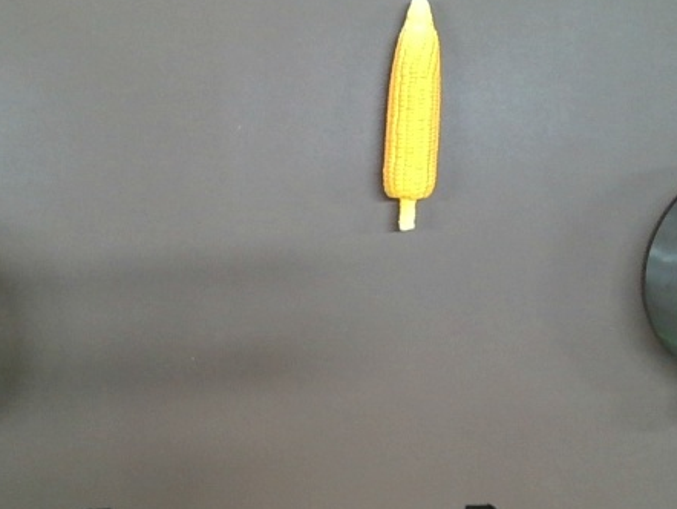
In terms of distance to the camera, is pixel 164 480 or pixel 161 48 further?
pixel 164 480

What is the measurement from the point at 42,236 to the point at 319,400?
330mm

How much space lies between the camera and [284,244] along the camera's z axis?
597 millimetres

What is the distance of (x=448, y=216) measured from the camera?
59.2 centimetres

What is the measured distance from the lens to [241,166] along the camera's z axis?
0.588m

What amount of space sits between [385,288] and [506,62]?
0.244 metres

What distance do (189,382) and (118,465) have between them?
0.128 metres

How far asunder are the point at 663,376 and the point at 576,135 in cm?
26.7

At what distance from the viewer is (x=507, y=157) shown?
0.584m

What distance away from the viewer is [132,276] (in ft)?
1.979

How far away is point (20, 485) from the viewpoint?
63.7 cm

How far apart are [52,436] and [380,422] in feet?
1.174

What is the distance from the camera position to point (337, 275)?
1.973 ft

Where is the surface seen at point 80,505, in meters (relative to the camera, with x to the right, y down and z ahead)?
(-0.290, 0.281, 0.639)

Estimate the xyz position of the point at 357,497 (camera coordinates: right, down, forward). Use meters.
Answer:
(0.021, 0.267, 0.634)

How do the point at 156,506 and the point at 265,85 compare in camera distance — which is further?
the point at 156,506

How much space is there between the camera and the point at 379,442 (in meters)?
0.624

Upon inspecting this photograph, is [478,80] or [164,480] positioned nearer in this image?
[478,80]

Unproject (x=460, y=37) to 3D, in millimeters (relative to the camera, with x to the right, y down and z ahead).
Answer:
(114, -202, 571)

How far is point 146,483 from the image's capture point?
63.5 centimetres

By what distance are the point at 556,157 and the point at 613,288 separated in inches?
5.74
